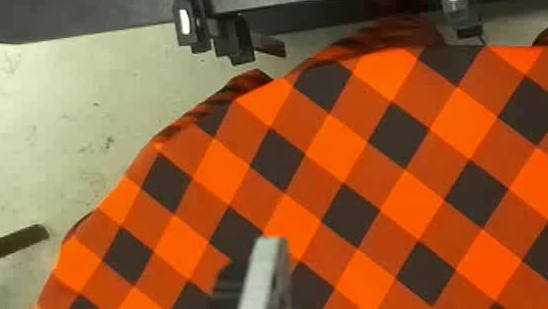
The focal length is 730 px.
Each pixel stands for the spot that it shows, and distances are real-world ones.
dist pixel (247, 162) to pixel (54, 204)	114 cm.
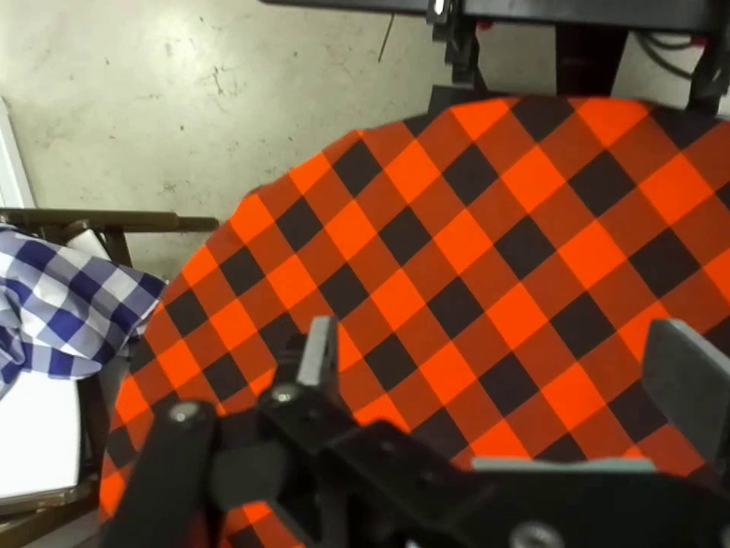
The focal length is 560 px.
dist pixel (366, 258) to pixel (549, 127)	20 cm.
